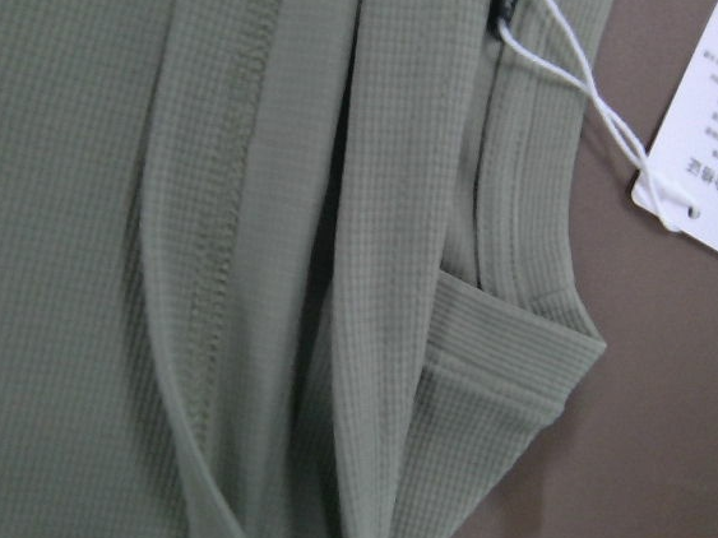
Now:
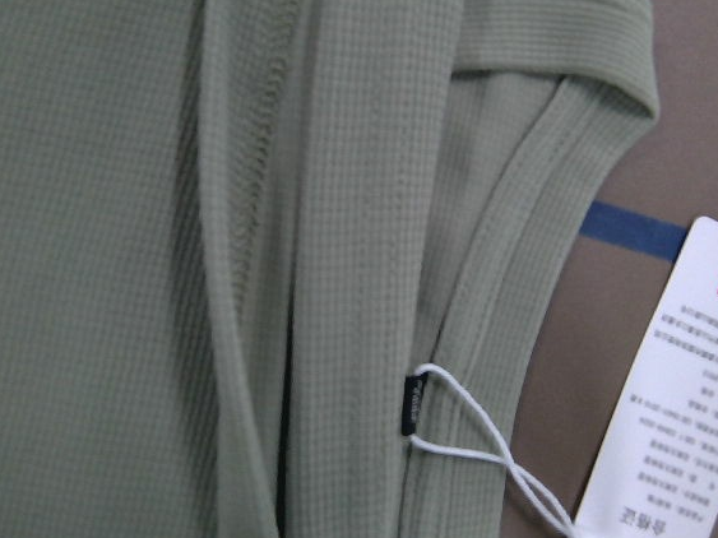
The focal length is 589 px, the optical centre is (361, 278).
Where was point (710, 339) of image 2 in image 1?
out of view
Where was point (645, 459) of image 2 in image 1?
[713, 116]
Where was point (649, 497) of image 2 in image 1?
[714, 153]
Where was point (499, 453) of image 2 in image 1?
[581, 79]
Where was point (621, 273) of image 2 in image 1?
out of view
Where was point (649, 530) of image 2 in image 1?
[712, 185]
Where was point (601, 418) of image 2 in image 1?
[675, 69]
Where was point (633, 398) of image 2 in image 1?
[706, 54]
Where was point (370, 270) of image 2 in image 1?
out of view
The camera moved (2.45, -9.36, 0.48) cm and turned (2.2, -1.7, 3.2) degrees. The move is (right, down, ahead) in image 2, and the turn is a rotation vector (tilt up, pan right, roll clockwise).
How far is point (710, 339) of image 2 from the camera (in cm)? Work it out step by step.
Same point in image 1: out of view, so can't triangulate
Depth ≈ 16.0 cm
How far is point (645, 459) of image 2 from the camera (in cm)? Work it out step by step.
Same point in image 1: (713, 116)
Lens distortion: small
Without the rotation = (713, 116) rotated by (-2.2, 1.7, -3.2) degrees = (724, 117)
Disparity in y = 117 − 459 = -342 px
Pixels from centre = 117 − 278 = -161 px
Depth = (focal length × move down − pixels from centre × move ahead) ÷ disparity = (589 × (-9.36) − (-161) × 0.48) ÷ (-342) = (-5513.04 − (-77.28)) ÷ (-342) = -5435.76 ÷ (-342) = 15.9 cm
